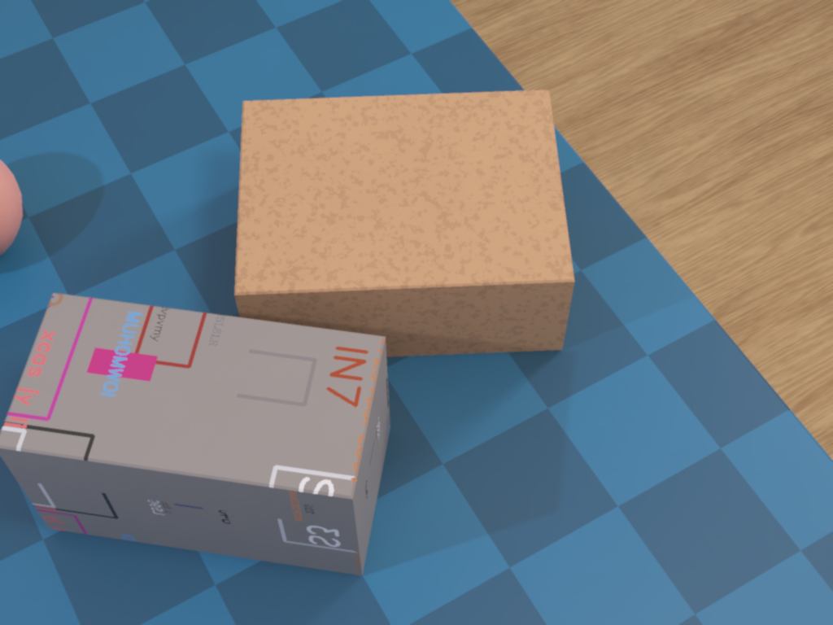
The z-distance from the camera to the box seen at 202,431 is 42.8 cm.
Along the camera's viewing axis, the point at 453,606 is 47.0 cm out.
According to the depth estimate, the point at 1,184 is 52.6 cm from the camera.
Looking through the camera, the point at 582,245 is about 55.9 cm away.
